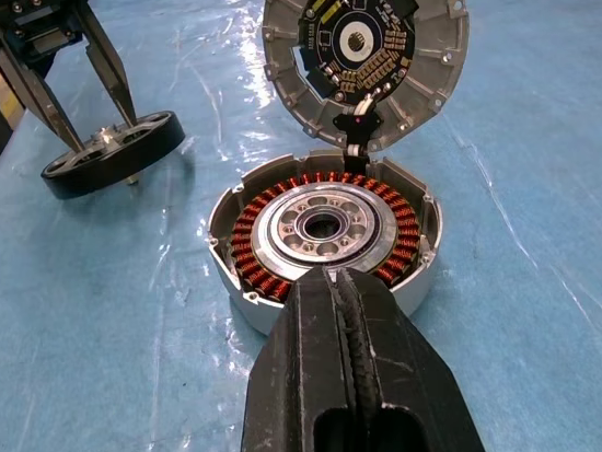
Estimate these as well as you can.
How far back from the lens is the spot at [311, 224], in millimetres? around 183 mm
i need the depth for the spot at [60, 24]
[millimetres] around 235 mm
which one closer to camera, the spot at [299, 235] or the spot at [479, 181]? the spot at [299, 235]
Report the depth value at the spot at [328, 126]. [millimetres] around 207 mm
